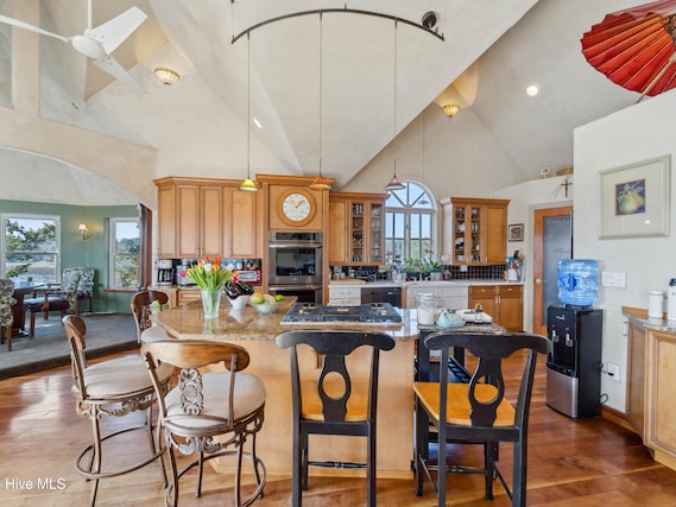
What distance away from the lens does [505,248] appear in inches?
231

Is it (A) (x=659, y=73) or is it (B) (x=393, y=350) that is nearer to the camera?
(B) (x=393, y=350)

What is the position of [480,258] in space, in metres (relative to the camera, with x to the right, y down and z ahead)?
(2.59, 0.09, 5.78)

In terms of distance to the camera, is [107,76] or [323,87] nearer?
[323,87]

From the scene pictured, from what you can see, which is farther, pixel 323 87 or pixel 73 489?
pixel 323 87

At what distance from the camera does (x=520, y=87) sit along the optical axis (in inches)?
197

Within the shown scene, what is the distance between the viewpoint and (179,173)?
5.25 meters

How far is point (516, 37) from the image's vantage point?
4.50 meters

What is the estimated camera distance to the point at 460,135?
6106 mm

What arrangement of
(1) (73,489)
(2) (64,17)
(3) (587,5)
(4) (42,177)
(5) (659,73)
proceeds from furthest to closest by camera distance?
(4) (42,177)
(2) (64,17)
(3) (587,5)
(5) (659,73)
(1) (73,489)

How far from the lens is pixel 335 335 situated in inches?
55.6

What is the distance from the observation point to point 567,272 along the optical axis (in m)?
3.08

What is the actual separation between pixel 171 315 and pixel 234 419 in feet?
3.90

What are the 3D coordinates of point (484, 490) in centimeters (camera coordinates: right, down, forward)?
(88, 142, 190)

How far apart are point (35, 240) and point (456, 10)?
855 centimetres

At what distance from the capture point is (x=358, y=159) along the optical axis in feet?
14.9

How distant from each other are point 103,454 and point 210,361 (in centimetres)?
170

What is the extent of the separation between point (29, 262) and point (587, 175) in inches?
375

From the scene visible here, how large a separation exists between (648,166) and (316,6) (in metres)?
2.97

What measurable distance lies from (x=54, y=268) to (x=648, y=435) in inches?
375

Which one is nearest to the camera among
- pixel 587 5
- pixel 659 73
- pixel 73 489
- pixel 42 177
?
pixel 73 489

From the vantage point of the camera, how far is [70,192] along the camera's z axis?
6822mm

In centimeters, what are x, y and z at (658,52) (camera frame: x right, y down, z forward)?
(245, -153, 242)
